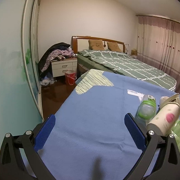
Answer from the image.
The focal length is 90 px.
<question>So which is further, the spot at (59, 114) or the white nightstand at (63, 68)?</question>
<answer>The white nightstand at (63, 68) lies farther out.</answer>
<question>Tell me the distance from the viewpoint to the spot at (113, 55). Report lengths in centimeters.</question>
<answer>The spot at (113, 55) sits about 204.7 centimeters away.</answer>
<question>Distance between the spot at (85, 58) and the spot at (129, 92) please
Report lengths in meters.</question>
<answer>Just about 1.586 meters.</answer>
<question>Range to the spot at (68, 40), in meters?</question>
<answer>Roughly 1.872 meters from the viewpoint.</answer>
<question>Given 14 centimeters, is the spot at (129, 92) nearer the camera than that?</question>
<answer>no</answer>
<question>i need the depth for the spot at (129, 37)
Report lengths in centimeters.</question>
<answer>It's roughly 261.2 centimeters from the lens.</answer>
